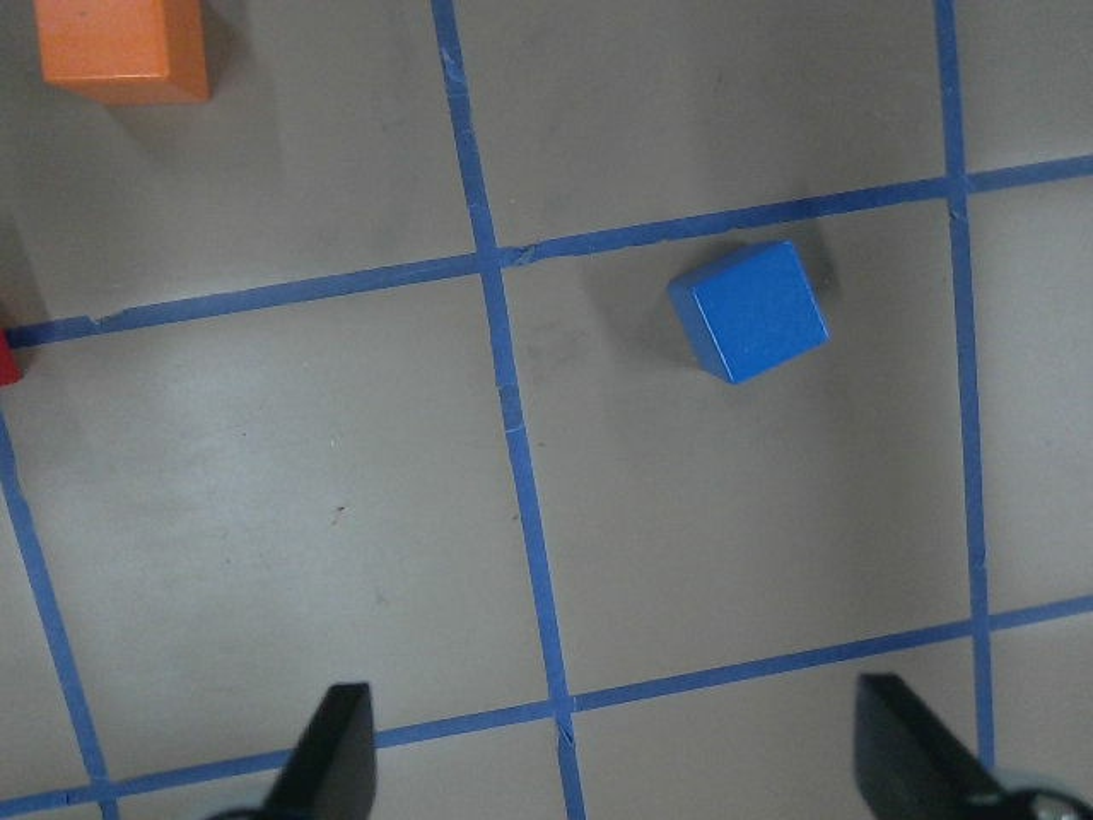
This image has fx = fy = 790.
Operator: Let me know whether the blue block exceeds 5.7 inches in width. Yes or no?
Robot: no
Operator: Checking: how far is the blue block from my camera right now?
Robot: 13.7 inches or so.
